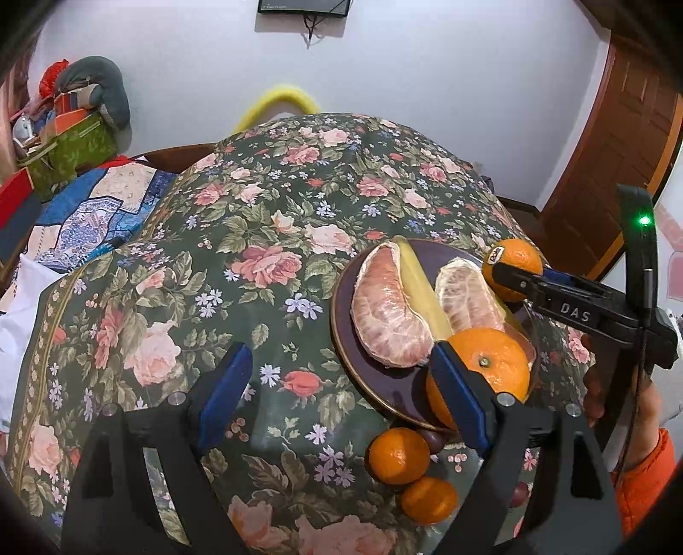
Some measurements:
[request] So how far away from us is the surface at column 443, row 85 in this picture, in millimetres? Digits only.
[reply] 1081
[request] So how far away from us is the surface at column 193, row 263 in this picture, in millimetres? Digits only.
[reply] 195
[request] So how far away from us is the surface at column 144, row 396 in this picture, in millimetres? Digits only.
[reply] 116
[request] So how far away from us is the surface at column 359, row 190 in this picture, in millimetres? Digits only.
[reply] 361
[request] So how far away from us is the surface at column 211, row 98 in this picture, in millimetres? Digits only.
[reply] 967
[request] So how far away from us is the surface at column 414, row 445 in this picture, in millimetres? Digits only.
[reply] 122
